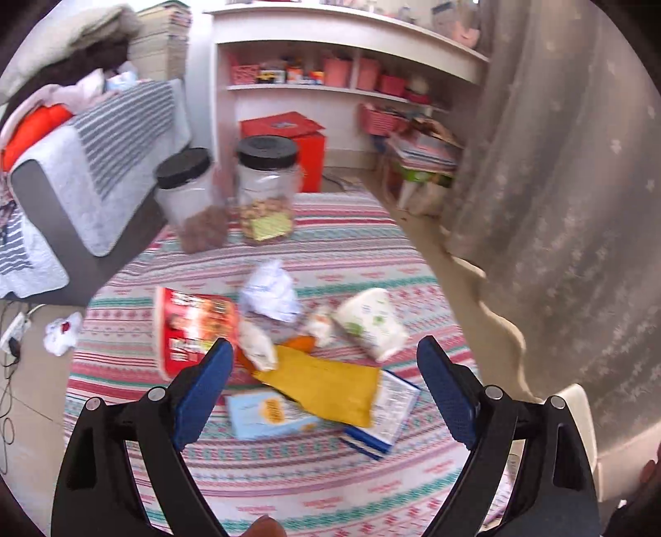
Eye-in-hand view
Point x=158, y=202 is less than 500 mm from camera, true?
yes

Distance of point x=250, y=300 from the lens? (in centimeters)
29.8 cm

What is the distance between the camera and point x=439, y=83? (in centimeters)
81.9 cm

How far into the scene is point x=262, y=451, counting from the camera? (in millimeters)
219 mm

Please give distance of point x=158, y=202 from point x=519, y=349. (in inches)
38.9 in

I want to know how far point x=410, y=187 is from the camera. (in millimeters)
968 mm

